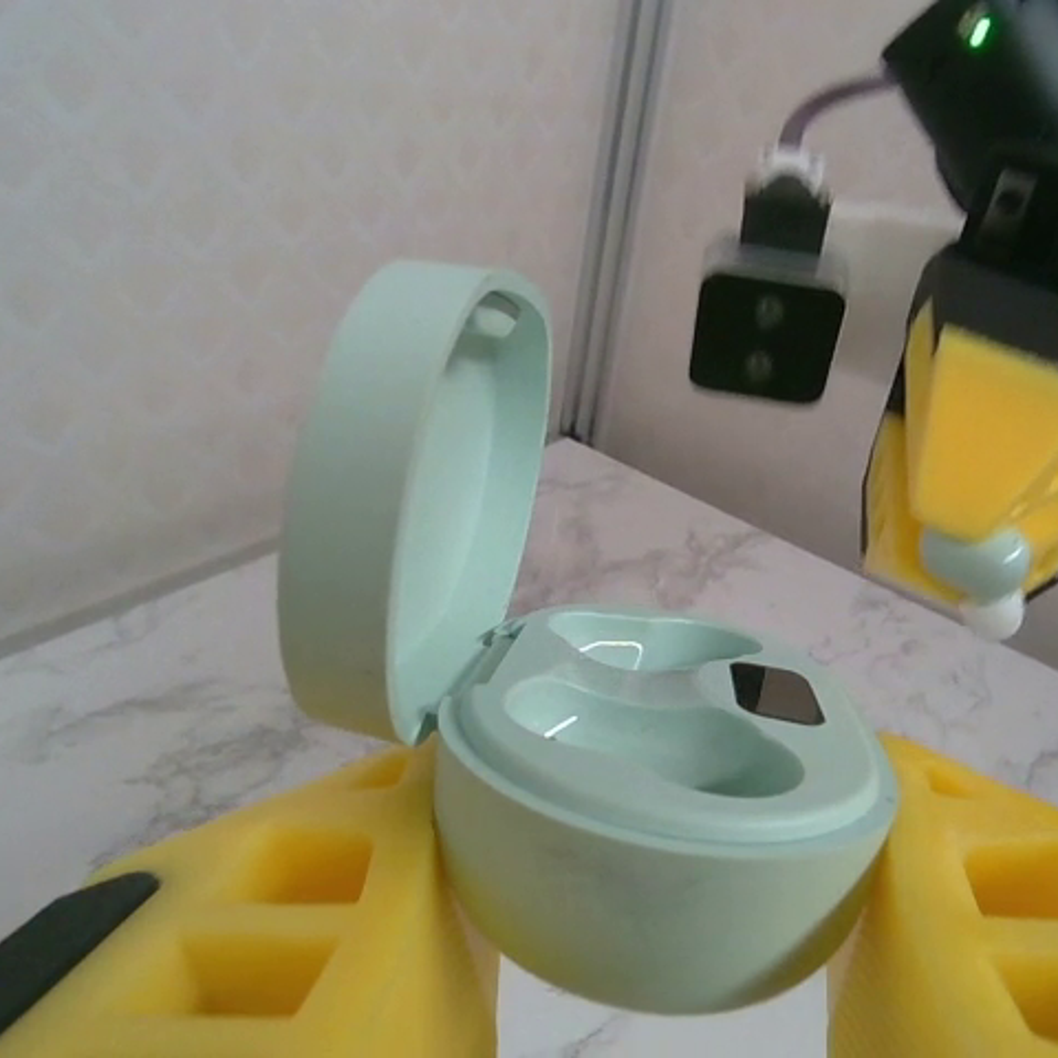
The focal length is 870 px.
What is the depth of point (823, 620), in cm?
68.4
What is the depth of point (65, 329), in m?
0.475
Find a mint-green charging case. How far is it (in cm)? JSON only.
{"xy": [666, 794], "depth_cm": 5.9}
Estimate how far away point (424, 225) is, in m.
0.661
